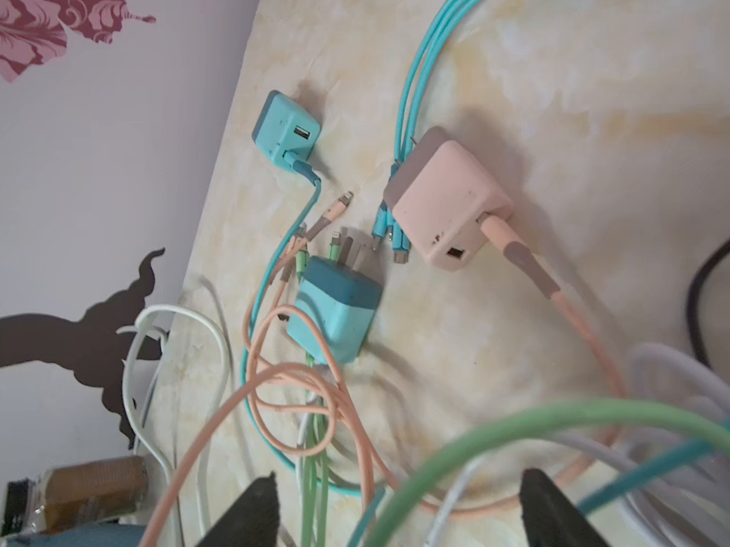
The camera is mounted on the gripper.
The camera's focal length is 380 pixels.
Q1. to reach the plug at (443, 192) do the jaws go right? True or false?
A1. true

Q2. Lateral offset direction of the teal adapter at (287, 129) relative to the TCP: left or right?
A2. left

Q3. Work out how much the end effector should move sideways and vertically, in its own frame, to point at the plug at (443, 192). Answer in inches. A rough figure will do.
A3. right by 1 in, then up by 2 in

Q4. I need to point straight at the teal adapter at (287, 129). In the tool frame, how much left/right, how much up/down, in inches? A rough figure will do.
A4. left by 3 in, then up by 2 in

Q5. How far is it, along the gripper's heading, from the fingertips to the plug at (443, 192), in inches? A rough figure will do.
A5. 4 in

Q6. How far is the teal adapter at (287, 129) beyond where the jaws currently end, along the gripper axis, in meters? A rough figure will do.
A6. 0.22 m

